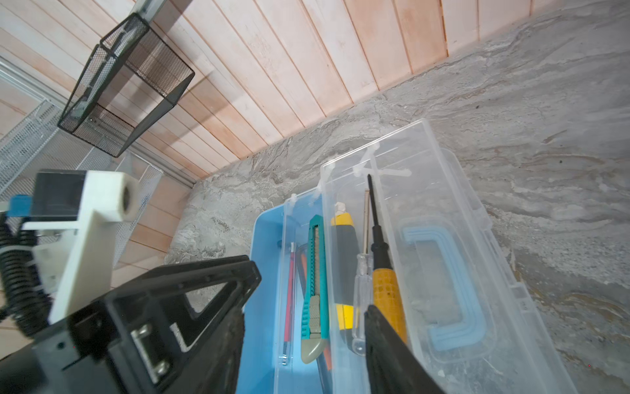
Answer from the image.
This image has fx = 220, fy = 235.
forward reach from the jaw tips to the yellow handle seen at (388, 301) (inches) = 2
L/R of the yellow handle seen at (388, 301) w.r.t. gripper = right
